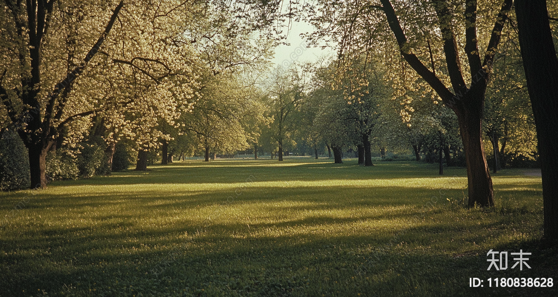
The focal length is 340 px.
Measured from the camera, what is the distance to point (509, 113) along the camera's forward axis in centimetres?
2741

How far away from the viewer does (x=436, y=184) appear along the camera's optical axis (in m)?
21.0

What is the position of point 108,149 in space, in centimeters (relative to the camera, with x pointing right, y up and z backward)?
(-1707, -13, -3406)

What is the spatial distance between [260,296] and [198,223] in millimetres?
5627

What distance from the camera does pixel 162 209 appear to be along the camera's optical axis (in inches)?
513

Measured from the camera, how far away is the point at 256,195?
1712 centimetres

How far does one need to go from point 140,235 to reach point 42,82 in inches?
493

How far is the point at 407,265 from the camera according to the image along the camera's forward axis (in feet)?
20.6

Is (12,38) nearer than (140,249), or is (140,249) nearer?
(140,249)

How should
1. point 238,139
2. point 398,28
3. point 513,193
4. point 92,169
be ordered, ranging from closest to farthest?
point 398,28 < point 513,193 < point 92,169 < point 238,139

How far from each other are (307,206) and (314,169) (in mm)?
27465

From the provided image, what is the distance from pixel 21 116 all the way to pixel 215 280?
17.4m

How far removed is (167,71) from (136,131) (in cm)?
419

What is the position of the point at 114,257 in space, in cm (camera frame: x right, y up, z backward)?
(-348, -230, -718)

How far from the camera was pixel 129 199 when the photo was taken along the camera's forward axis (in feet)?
51.7

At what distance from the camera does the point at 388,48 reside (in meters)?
14.4

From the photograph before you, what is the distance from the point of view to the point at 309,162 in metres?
70.9

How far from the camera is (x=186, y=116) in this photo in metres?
36.7

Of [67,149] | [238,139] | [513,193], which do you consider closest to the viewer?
[513,193]

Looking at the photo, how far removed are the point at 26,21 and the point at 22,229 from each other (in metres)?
14.3

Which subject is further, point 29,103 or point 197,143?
point 197,143

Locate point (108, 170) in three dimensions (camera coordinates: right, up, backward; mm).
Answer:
(-16909, -2231, -33750)

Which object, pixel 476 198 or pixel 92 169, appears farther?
pixel 92 169
